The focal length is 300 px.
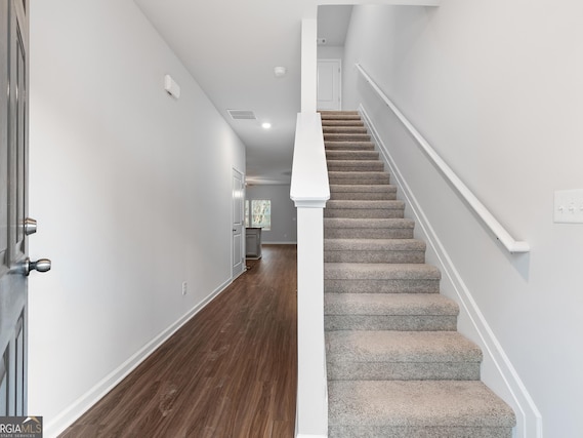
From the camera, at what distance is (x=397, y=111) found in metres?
2.75

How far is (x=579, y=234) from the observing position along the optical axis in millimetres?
1000

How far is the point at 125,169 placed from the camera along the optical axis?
210 cm

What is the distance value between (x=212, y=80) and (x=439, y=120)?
8.39ft

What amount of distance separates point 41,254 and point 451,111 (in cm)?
241

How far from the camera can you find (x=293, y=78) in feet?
11.1

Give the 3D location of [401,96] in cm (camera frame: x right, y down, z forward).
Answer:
(109, -121, 288)

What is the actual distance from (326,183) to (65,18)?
158cm

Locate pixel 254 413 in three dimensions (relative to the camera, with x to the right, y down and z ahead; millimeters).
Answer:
(-198, 1068, 1634)

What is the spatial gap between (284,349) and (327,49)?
6.36 m

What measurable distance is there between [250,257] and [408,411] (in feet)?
23.2

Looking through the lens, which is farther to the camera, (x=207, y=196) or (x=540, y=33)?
(x=207, y=196)

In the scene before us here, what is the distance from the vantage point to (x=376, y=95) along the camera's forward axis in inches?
147

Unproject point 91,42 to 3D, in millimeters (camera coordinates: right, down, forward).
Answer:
(-1144, -1015, 1758)

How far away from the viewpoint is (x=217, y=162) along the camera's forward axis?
14.1 ft

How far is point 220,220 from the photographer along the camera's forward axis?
4562mm

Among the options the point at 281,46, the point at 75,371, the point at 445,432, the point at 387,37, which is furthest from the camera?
the point at 387,37

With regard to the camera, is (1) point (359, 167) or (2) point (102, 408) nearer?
(2) point (102, 408)

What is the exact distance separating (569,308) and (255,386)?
169cm

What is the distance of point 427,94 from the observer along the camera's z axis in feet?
7.40

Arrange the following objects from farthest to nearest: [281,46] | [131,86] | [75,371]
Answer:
1. [281,46]
2. [131,86]
3. [75,371]

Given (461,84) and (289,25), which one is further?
(289,25)

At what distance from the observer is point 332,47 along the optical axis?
6.48m
